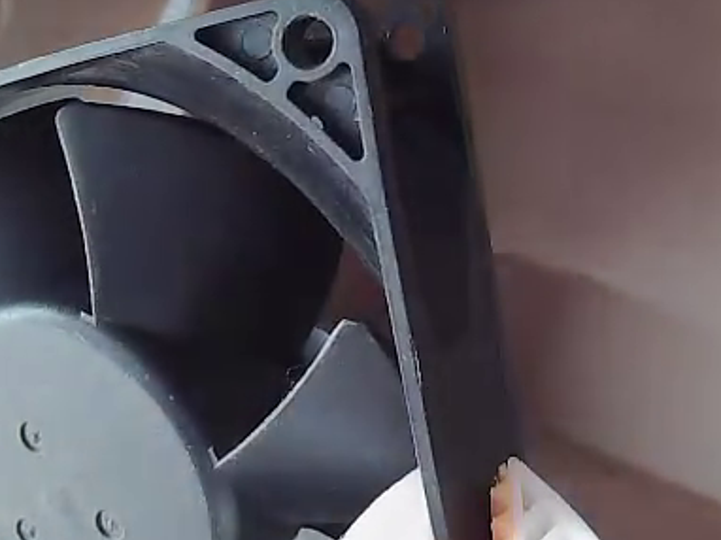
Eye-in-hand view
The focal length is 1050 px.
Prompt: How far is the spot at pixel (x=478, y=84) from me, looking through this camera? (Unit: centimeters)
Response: 26.8cm

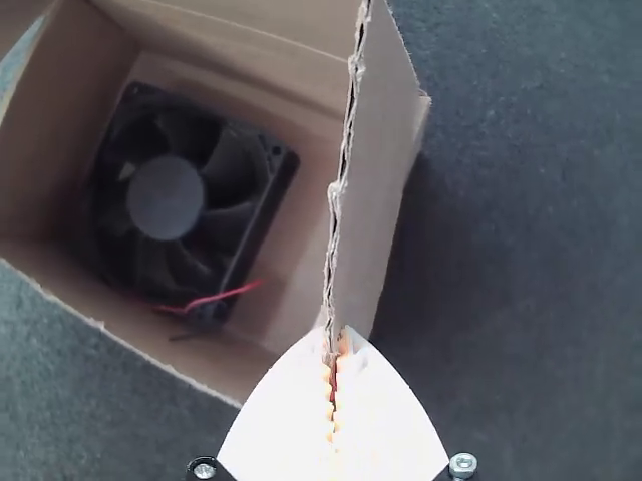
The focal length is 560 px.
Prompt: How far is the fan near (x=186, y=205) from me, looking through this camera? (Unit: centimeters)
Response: 25.8cm

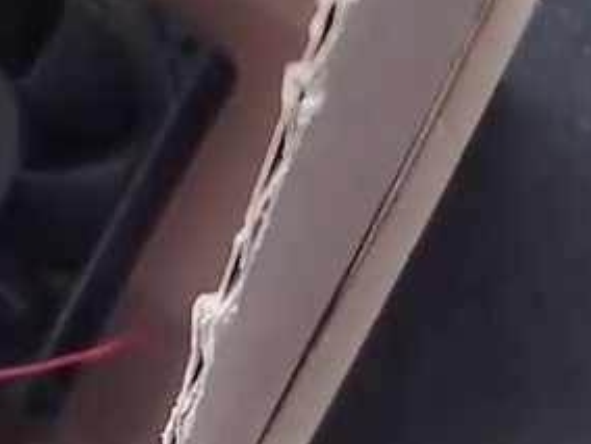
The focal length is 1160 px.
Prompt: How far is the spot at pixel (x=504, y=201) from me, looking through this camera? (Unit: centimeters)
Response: 25.4cm

